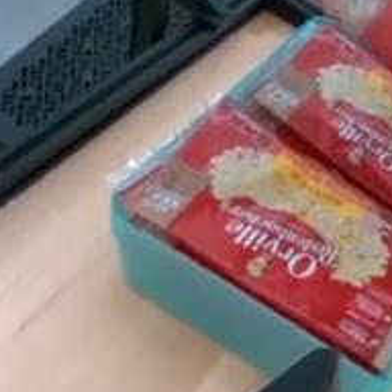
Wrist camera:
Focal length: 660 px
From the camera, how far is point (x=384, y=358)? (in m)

0.330

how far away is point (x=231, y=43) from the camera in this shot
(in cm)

56.5

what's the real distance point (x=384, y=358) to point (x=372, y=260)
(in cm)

6.2

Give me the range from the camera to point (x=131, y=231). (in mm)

362

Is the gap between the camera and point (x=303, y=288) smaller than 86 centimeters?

yes

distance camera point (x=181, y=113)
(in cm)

50.7

